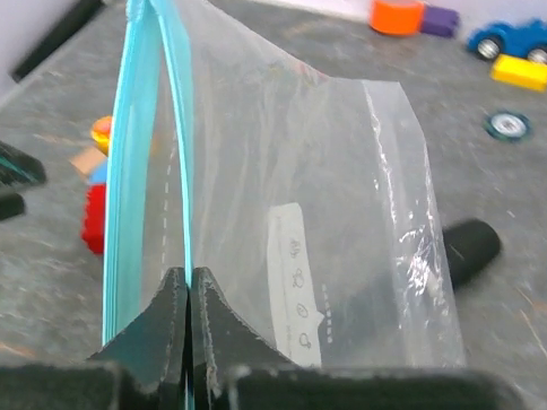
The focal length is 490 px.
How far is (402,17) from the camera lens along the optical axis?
0.599 metres

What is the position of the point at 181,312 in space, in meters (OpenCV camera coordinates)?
(-0.020, 0.023, 0.101)

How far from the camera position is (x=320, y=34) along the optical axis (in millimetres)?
630

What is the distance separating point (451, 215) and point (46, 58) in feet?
1.939

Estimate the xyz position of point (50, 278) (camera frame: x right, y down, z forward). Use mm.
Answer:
(-211, 69, 434)

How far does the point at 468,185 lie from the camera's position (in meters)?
0.474

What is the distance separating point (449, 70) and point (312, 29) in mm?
173

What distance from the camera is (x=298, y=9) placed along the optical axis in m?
0.669

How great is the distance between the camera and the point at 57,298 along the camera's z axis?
420 mm

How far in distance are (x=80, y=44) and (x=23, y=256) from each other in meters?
0.354

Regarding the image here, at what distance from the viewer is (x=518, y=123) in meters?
0.513

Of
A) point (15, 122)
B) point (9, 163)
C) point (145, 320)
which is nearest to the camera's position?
point (145, 320)

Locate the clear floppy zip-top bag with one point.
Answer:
[317, 164]

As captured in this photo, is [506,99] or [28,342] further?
[506,99]

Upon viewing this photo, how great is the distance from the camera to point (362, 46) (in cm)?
60.9

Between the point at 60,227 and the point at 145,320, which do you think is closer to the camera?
the point at 145,320

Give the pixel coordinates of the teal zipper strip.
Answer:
(126, 164)

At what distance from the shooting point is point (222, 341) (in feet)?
0.284

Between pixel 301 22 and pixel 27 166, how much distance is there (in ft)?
1.672
